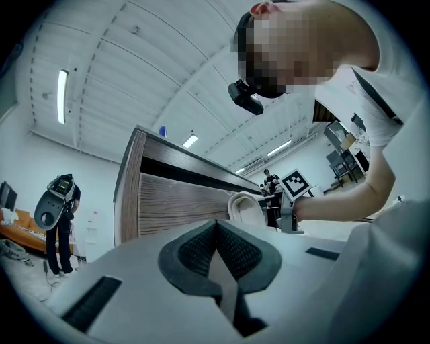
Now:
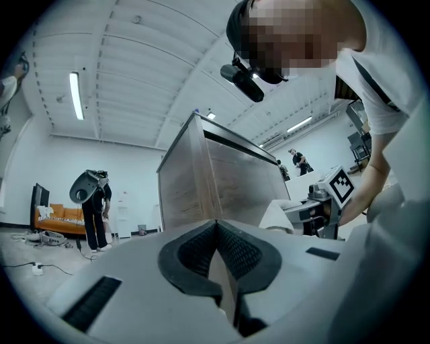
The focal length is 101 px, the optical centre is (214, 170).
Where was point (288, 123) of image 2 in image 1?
[268, 147]
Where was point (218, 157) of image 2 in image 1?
[159, 211]
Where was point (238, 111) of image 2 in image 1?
[221, 135]
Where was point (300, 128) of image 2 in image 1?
[280, 152]
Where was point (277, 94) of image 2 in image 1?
[258, 120]
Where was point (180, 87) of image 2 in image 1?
[164, 105]
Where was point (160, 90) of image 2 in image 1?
[144, 106]
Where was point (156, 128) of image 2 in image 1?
hidden
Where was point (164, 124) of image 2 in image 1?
hidden
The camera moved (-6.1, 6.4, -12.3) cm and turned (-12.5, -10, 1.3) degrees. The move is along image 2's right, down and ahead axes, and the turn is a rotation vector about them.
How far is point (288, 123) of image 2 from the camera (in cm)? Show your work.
In image 1: (268, 147)
Lens distortion: too large to triangulate
Depth ≈ 339.4 cm
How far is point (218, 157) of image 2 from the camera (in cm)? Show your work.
In image 1: (159, 211)
Lens distortion: too large to triangulate
Depth ≈ 27.0 cm
